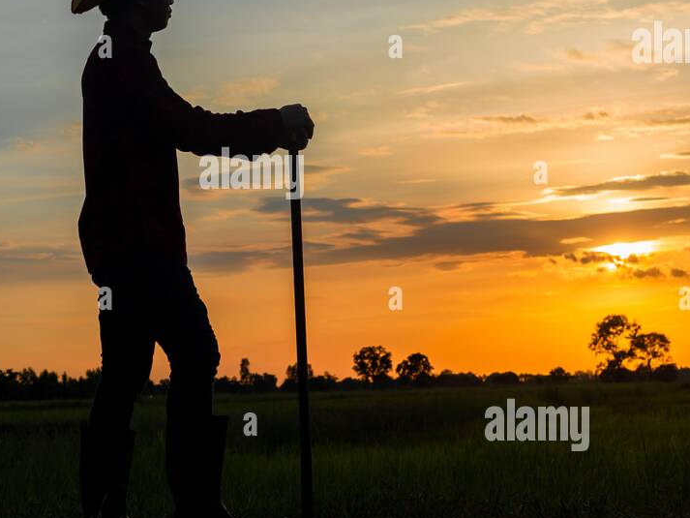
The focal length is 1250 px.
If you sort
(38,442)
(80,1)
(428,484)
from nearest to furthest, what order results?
(80,1), (428,484), (38,442)

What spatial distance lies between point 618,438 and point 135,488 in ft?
18.4

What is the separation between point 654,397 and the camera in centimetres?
3090

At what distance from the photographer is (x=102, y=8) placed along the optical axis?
7326 millimetres

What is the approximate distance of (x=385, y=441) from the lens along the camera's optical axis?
20.8 metres

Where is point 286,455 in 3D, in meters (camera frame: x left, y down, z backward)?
(0.65, 2.17, -13.97)

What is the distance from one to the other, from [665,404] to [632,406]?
0.75 m

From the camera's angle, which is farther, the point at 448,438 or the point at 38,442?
the point at 448,438

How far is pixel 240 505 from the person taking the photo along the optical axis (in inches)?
357

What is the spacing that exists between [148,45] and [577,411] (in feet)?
29.4

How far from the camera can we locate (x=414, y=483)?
9.61m

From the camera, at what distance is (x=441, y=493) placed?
908cm

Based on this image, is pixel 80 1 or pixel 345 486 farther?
pixel 345 486

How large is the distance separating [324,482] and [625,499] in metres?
2.24

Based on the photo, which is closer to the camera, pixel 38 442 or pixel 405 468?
pixel 405 468

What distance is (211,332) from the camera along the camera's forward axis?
7.18 metres

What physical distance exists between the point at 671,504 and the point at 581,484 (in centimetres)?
86

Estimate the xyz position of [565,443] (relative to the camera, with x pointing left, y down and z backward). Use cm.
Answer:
(-202, 170, -1178)

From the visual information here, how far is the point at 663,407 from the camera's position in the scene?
86.1ft

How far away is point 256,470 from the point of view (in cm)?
1163

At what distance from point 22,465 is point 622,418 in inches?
448

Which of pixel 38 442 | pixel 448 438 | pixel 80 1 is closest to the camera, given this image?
pixel 80 1

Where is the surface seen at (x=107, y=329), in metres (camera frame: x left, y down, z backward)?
(1.35, 0.40, -7.08)
